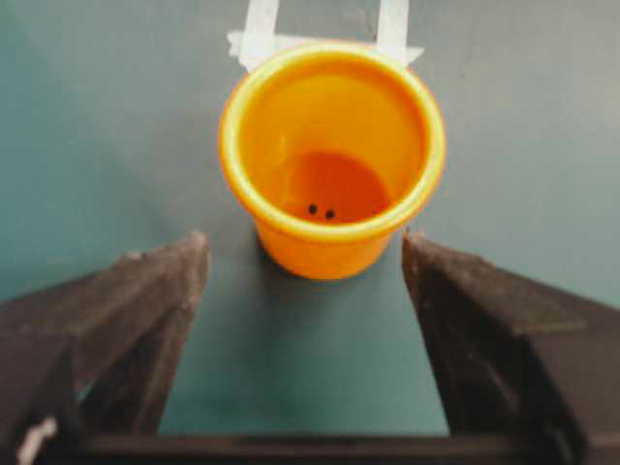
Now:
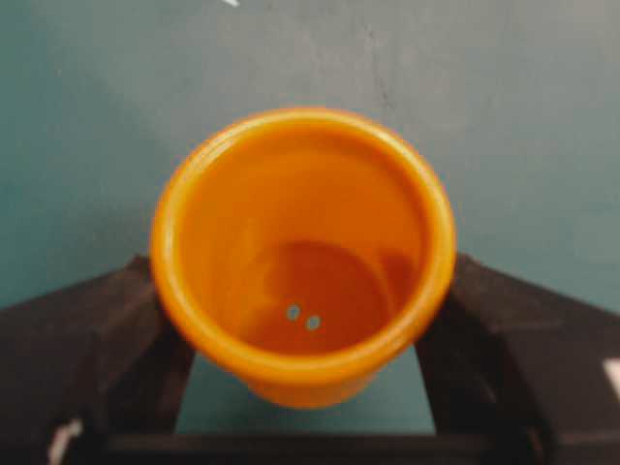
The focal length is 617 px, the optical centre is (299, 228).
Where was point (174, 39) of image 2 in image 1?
[196, 114]
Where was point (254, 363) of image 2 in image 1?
moved
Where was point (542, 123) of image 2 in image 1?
[598, 246]
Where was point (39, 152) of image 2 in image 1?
[38, 239]
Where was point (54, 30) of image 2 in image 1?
[63, 92]
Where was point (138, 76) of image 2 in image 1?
[153, 155]
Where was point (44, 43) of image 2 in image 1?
[50, 106]
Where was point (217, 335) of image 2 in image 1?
moved
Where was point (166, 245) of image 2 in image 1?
moved
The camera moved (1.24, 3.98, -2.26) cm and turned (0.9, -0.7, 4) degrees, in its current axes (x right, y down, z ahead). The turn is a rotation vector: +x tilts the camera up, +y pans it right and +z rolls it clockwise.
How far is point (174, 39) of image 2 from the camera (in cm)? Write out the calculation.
Match in image 1: (196, 114)
Lens distortion: small
Corrected for the turn = (196, 114) rotated by (-0.9, 0.7, -4) degrees = (197, 131)
Disparity in y = 131 − 39 = 92 px
Pixels from centre = 131 − 228 = -97 px
Depth = (focal length × move down − pixels from centre × move ahead) ÷ disparity = (617 × 3.98 − (-97) × (-2.26)) ÷ 92 = (2455.66 − 219.22) ÷ 92 = 2236.44 ÷ 92 = 24.3 cm
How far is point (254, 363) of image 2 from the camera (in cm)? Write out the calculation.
Match in image 1: it moved, so can't triangulate
Depth by eye ≈ 10.0 cm
